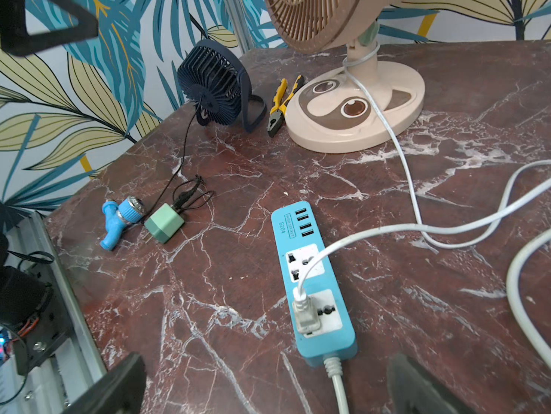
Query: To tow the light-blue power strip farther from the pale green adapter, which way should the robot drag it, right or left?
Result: right
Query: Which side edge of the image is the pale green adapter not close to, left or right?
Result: right
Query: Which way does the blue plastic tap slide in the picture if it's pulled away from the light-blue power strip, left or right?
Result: left
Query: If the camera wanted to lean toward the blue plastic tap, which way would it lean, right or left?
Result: left
